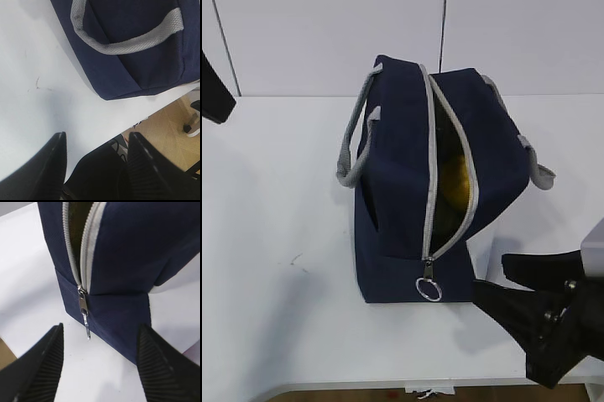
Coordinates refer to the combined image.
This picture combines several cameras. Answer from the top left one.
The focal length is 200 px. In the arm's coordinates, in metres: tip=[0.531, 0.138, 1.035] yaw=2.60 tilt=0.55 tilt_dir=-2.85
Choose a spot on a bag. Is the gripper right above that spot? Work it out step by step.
Bag: pixel (148, 49)
Spot straight below the gripper: (40, 114)
Gap right in the picture ~ 0.098 m
Gap up in the picture ~ 0.086 m
Picture right, in the arm's axes = (cos(yaw), sin(yaw)) = (cos(2.60), sin(2.60)) = (-0.857, 0.516)
Picture up, in the arm's axes = (-sin(yaw), cos(yaw)) = (-0.516, -0.857)
Move = gap right * picture right + gap up * picture up = 0.098 * (-0.857, 0.516) + 0.086 * (-0.516, -0.857) = (-0.128, -0.023) m
New position = tip + move = (0.531, 0.138) + (-0.128, -0.023) = (0.403, 0.115) m
Length of the move = sqrt((-0.128)**2 + (-0.023)**2) = 0.130 m
Lined up (within 0.02 m)? 0.130 >= 0.02, so no
